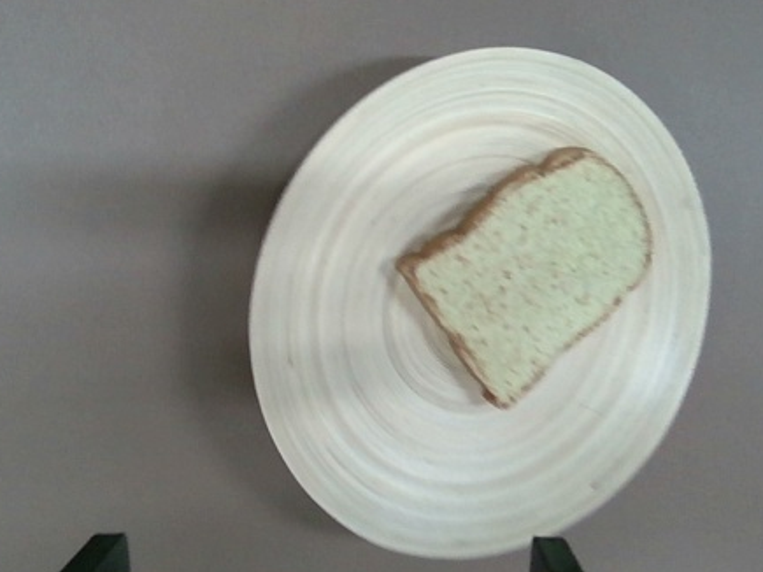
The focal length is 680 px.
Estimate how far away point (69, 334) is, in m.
0.355
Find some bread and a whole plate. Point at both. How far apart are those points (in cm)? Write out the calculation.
Bread: pixel (528, 276), depth ≈ 41.1 cm
Whole plate: pixel (334, 314), depth ≈ 38.5 cm
Difference in the image plane ≈ 11.8 cm
Depth difference = 41.1 − 38.5 = 2.6 cm
Straight-line distance = √(difference in the image plane² + depth difference²) = √(11.8² + 2.6²) = 12.1 cm
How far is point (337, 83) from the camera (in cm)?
38.2
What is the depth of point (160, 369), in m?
0.377
